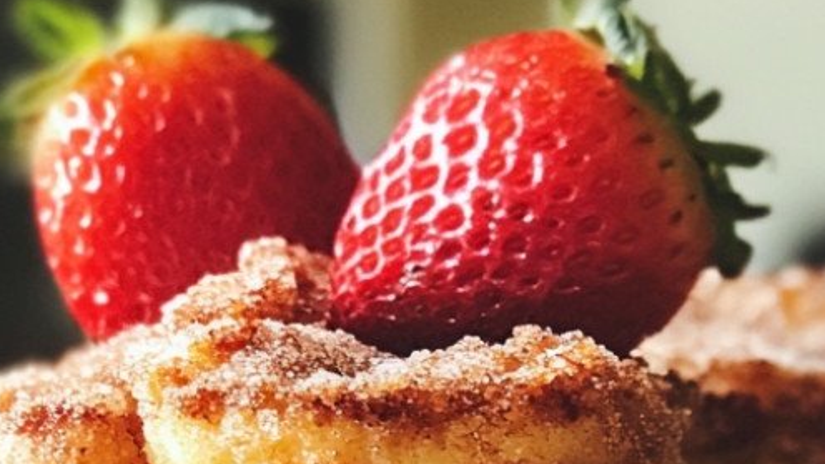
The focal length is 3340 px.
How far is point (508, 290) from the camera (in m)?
0.33
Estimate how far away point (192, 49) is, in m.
0.36
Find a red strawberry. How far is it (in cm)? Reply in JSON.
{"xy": [541, 193], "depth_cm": 32.7}
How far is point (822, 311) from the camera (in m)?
0.41
